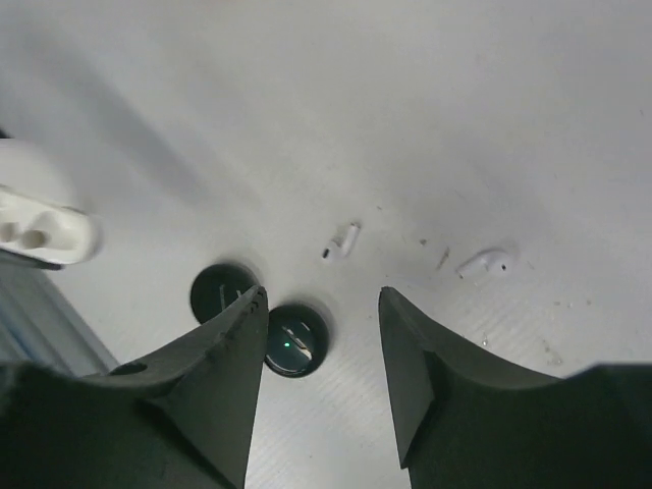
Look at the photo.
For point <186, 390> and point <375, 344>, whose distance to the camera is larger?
Point <375, 344>.
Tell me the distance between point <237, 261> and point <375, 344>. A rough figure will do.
About 11 centimetres.
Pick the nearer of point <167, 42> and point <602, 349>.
Point <602, 349>.
